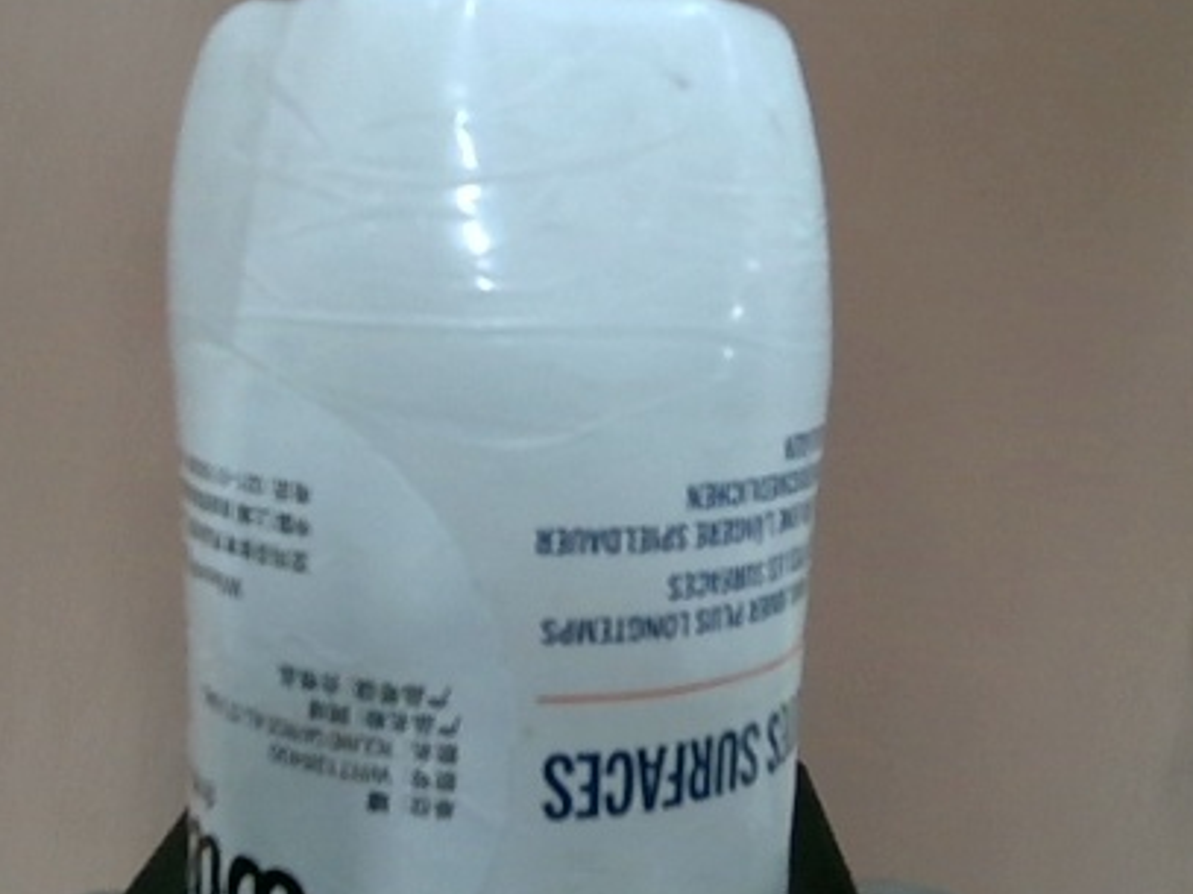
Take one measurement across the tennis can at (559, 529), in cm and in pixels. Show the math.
Actual size ≈ 7.5 cm
Endpoints: (189, 529), (810, 529)
Size in pixels = 810 − 189 = 621 px
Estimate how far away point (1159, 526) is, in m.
0.363
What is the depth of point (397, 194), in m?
0.124
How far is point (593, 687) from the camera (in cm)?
12.7
